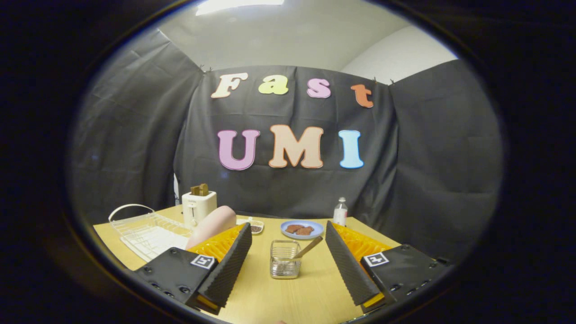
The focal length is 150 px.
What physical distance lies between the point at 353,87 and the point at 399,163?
867 millimetres

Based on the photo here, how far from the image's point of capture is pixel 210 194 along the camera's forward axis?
0.637m

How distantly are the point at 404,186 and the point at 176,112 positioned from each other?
74.76 inches

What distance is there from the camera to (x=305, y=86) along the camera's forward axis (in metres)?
1.014

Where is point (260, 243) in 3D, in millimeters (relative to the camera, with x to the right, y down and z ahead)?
(-118, 331, 486)

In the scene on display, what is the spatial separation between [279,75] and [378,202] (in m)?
1.426

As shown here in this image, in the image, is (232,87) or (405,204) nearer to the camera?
(405,204)

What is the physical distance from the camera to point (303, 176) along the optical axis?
1001mm

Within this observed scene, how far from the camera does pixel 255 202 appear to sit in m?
0.968

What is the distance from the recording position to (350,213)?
96.6 cm

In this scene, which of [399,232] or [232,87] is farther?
[232,87]

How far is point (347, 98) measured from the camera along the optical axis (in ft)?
3.405

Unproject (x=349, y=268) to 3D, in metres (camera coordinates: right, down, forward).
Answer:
(0.037, 0.073, 0.066)

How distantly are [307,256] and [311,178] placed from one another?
25.87 inches

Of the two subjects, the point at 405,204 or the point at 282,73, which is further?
the point at 282,73

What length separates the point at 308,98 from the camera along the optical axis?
1.012 meters

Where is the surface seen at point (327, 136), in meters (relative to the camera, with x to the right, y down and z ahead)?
(0.262, -0.266, 1.021)

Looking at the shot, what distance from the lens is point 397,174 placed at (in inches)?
39.18

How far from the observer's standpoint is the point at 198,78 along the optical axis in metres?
0.902

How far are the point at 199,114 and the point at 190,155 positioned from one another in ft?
1.242

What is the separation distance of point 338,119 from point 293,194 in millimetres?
716
